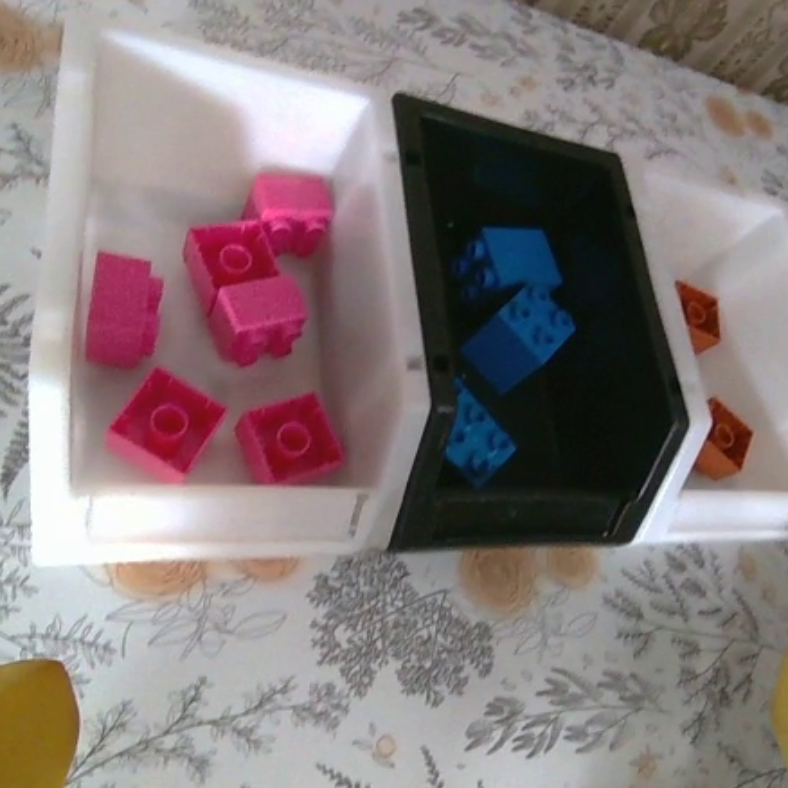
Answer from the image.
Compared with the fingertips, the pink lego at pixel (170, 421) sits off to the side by 9.1 centimeters to the left.
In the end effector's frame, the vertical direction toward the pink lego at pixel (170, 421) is down.
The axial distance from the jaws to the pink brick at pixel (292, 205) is 24.1 centimeters.
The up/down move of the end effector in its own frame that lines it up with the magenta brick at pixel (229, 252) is 1.3 centimeters up.
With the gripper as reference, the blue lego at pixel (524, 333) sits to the right.
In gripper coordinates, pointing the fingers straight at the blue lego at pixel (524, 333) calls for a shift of 5.0 centimeters to the right and 2.7 centimeters down.
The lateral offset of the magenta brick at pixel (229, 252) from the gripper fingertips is 7.7 centimeters to the left.
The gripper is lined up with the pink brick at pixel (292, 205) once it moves 5.2 centimeters to the left and 2.9 centimeters up.
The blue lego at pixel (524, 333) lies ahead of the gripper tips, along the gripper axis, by 23.8 centimeters.
